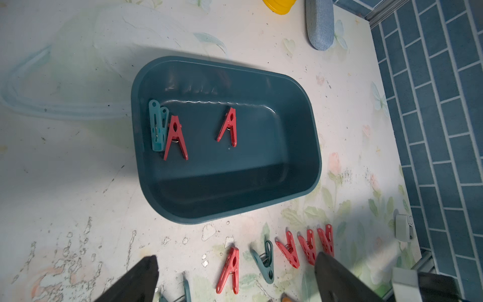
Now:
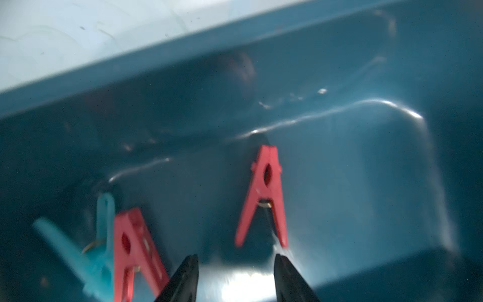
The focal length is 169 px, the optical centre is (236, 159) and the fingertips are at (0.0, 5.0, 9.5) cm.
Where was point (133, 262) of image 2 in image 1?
[177, 135]
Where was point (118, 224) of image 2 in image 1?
[173, 118]
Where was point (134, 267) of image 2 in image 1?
[175, 138]
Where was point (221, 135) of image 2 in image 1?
[215, 99]
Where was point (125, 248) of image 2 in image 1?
[174, 129]
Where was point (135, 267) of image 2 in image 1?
[175, 139]
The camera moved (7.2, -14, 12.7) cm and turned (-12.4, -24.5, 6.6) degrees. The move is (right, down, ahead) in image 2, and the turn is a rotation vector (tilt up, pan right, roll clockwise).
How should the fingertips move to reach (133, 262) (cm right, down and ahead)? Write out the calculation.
In image 1: (177, 135)
Lens distortion: small
Without the rotation = (177, 135) rotated by (12.4, 24.5, -6.6) degrees = (246, 101)
Parallax in y = 101 − 262 = -161 px
Pixels from centre = 101 − 159 = -58 px
Depth = (focal length × move down − pixels from centre × move ahead) ÷ parallax = (169 × (-14) − (-58) × 12.7) ÷ (-161) = (-2366 − (-736.6)) ÷ (-161) = -1629.4 ÷ (-161) = 10.1 cm
Right of the camera ≈ -6.1 cm
Down from the camera ≈ 5.7 cm
Offset = (right, down, depth) − fingertips = (-6.1, 5.7, 10.1) − (0.0, 5.0, 9.5) = (-6.1, 0.7, 0.6) cm
Between the fingers? no
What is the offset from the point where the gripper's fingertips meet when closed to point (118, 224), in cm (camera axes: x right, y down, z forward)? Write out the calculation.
In image 1: (173, 118)
Lens distortion: small
Without the rotation = (173, 118) rotated by (12.4, 24.5, -6.6) degrees = (240, 84)
Parallax in y = 84 − 224 = -140 px
Pixels from centre = 84 − 159 = -75 px
Depth = (focal length × move down − pixels from centre × move ahead) ÷ parallax = (169 × (-14) − (-75) × 12.7) ÷ (-140) = (-2366 − (-952.5)) ÷ (-140) = -1413.5 ÷ (-140) = 10.1 cm
Right of the camera ≈ -7.0 cm
Down from the camera ≈ 3.6 cm
Offset = (right, down, depth) − fingertips = (-7.0, 3.6, 10.1) − (0.0, 5.0, 9.5) = (-7.0, -1.4, 0.6) cm
Between the fingers? no
